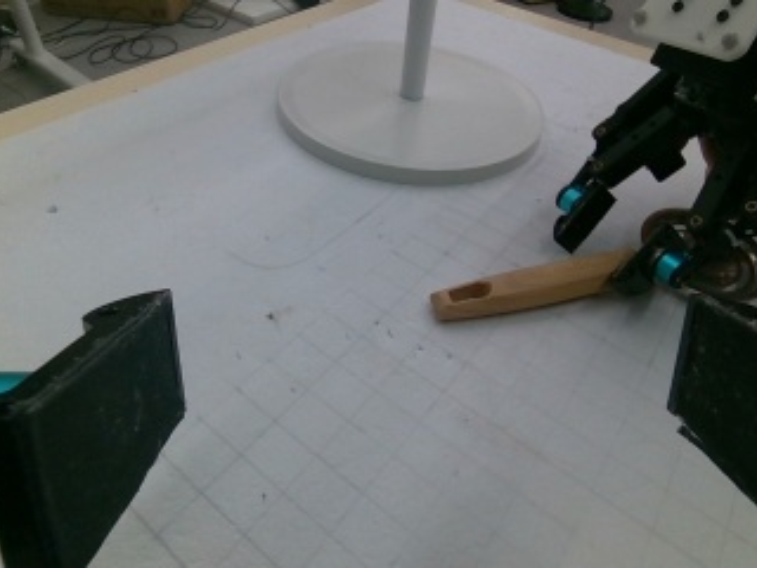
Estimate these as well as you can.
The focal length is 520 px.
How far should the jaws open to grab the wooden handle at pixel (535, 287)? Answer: 2.0 centimeters
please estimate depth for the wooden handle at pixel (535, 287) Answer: 26.2 centimeters
